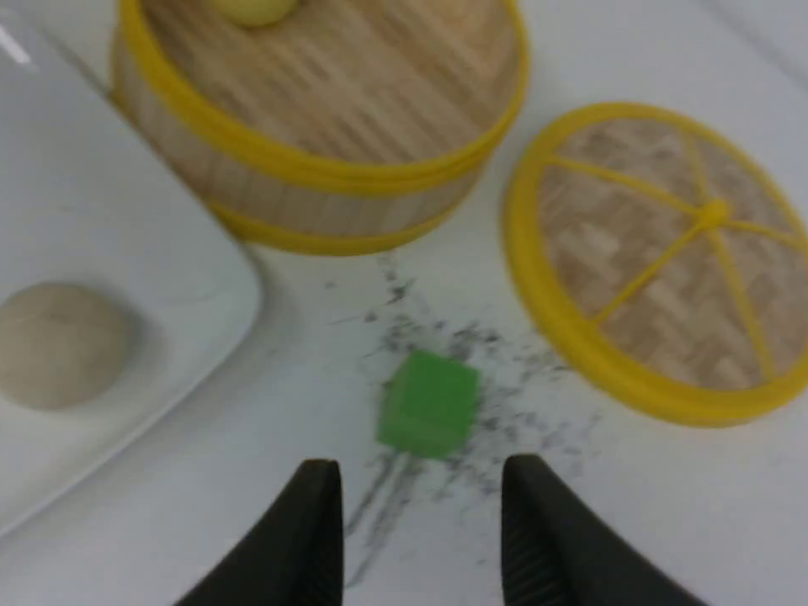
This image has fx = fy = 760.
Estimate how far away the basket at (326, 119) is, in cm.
38.1
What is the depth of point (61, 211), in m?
0.37
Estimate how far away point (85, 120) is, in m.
0.39
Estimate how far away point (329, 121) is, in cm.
41.3
